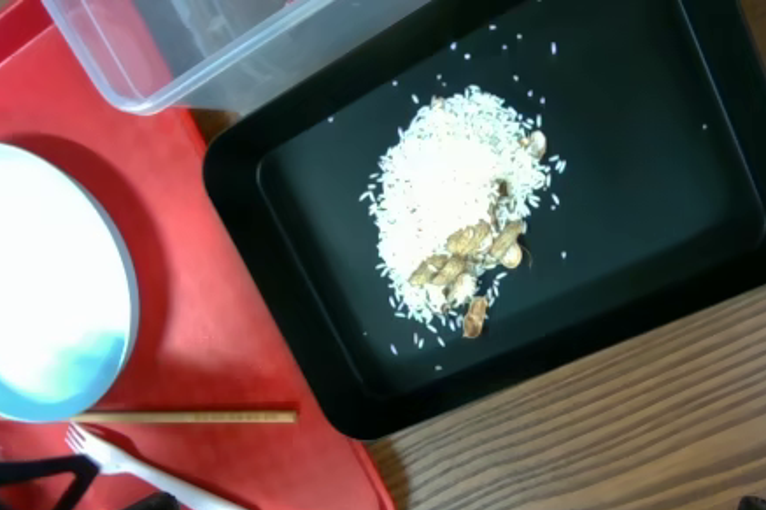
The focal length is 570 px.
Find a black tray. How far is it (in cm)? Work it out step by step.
Position in the image: (684, 219)
Edge pixels: (255, 279), (763, 76)
Size in the image = sqrt((763 - 255)^2 + (279 - 76)^2) = 547 px
Real size: about 26.9 cm
Distance = focal length * real size / size in the image = 570 * 26.9 / 547 = 28.0 cm
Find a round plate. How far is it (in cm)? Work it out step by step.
Position in the image: (18, 288)
Edge pixels: (19, 149), (19, 419)
Size in the image = 419 - 149 = 270 px
Real size: about 18.3 cm
Distance = focal length * real size / size in the image = 570 * 18.3 / 270 = 38.6 cm
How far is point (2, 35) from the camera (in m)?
0.340
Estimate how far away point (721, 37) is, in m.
0.263
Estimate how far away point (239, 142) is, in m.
0.311
